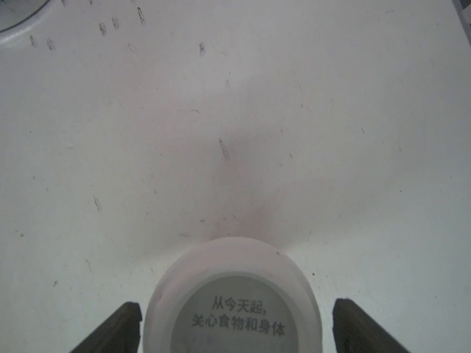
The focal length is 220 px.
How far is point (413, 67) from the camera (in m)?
0.182
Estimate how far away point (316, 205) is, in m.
0.165
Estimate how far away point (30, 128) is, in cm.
15.9
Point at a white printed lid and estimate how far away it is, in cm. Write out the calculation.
Pixel: (264, 331)
Edges: (149, 303), (316, 303)
Span in the image = 316 - 149 = 167 px
True span ≈ 6.2 cm
Distance from the camera = focal length * true span / span in the image = 220 * 6.2 / 167 = 8.2 cm
